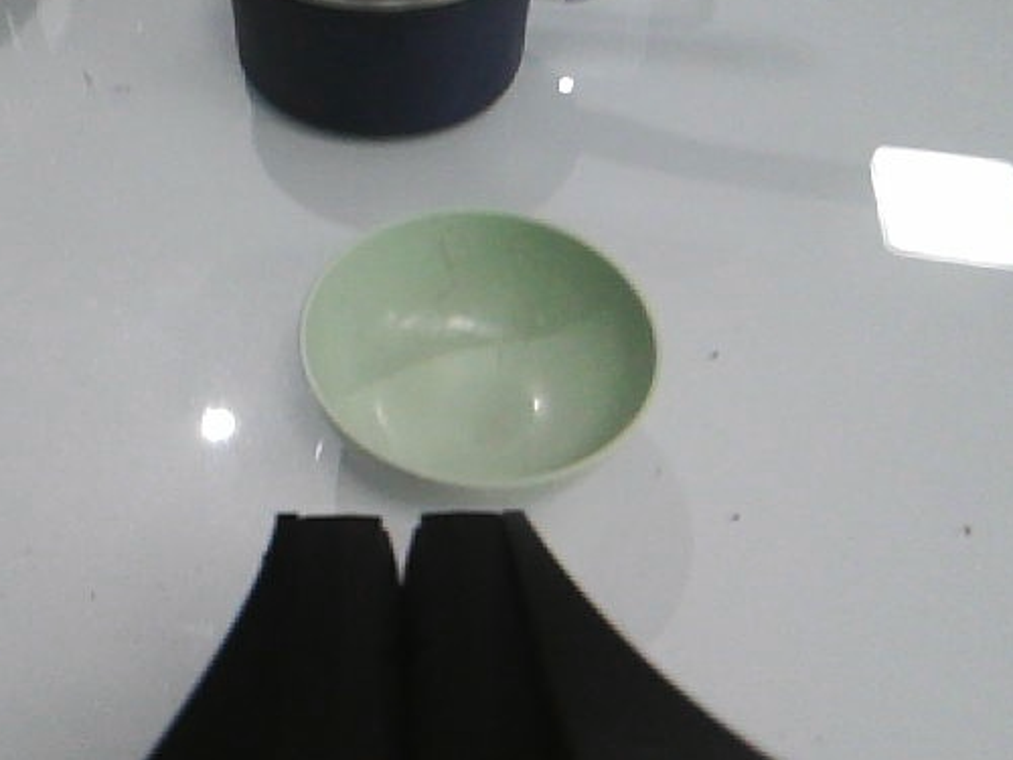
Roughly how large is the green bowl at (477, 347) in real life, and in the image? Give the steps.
Actual size ≈ 13.4 cm
Opposite edges: (302, 350), (655, 350)
Apparent size = 655 - 302 = 353 px
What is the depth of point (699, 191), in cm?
50.5
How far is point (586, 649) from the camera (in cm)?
8.9
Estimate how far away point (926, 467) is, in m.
0.405
